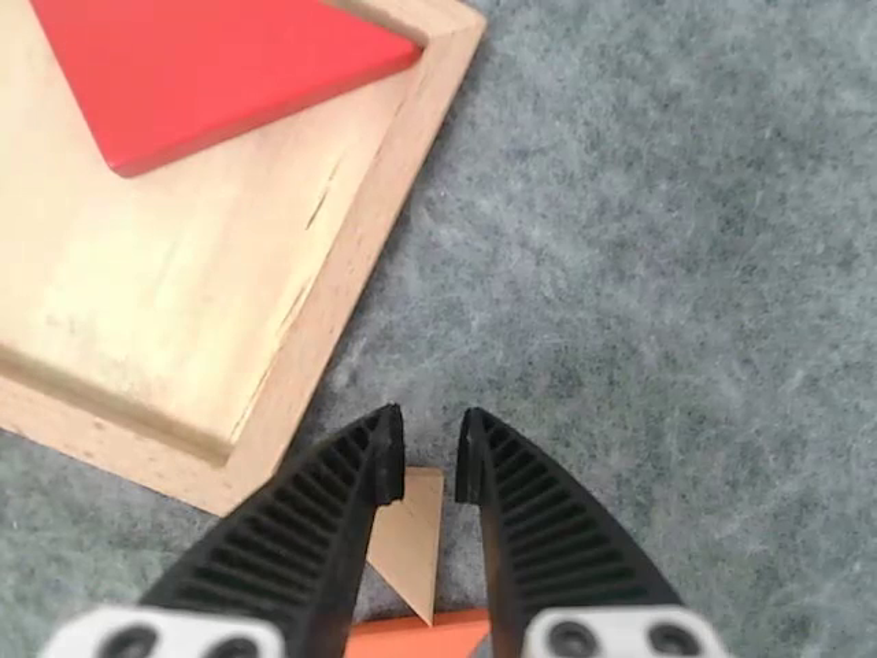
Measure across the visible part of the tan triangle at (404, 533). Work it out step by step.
Actual size: about 2.9 cm
Opposite edges: (399, 594), (410, 468)
Apparent size = sqrt((410 - 399)^2 + (594 - 468)^2) = 126 px
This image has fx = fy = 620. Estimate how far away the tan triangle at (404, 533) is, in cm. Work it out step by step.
Distance from the camera = focal length * actual size / apparent size = 620 * 2.9 / 126 = 14.3 cm
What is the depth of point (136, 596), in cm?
13.9
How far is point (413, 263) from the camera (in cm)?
14.4
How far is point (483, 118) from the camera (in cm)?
14.7
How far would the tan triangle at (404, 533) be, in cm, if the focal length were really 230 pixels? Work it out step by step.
Distance from the camera = focal length * actual size / apparent size = 230 * 2.9 / 126 = 5.3 cm
